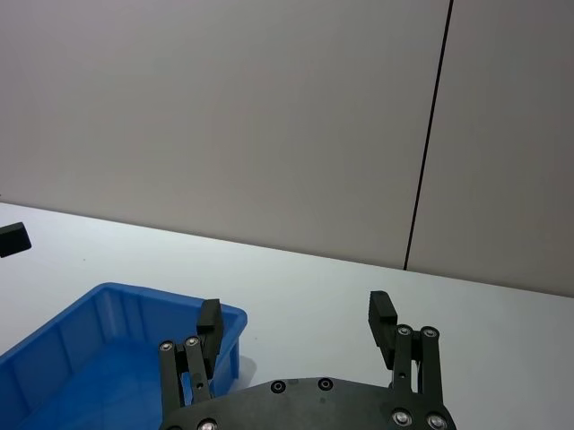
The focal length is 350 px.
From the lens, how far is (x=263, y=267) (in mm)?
558

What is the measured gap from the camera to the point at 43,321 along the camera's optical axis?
0.436 m

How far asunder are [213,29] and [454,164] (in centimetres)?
39.9

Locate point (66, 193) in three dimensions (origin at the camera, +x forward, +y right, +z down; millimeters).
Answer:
(697, -435, -45)

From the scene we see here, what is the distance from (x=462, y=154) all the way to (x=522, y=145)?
7.0cm

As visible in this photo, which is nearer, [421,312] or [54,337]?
[54,337]

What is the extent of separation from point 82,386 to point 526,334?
501mm

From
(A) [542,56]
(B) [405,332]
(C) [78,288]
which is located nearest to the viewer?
(B) [405,332]

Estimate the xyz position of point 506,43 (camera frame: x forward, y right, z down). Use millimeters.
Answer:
(414, 261, -204)

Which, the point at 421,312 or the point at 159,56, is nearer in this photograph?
the point at 421,312

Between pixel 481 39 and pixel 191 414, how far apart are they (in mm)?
496

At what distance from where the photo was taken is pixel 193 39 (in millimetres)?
532

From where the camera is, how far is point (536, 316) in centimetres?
45.4

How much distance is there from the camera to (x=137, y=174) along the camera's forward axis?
635 millimetres

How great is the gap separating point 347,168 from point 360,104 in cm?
9.5

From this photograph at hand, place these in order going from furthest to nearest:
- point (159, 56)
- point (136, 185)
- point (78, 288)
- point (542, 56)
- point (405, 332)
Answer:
1. point (136, 185)
2. point (159, 56)
3. point (78, 288)
4. point (542, 56)
5. point (405, 332)

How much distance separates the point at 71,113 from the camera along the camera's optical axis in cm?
61.7

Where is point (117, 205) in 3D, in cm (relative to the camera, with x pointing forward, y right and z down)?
(67.7, -32.4, -1.9)

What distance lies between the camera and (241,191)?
0.595 meters

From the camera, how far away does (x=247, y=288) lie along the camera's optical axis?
1.664 ft

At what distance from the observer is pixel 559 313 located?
460mm

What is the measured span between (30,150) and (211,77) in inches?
16.13

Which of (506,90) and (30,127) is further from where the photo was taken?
(30,127)
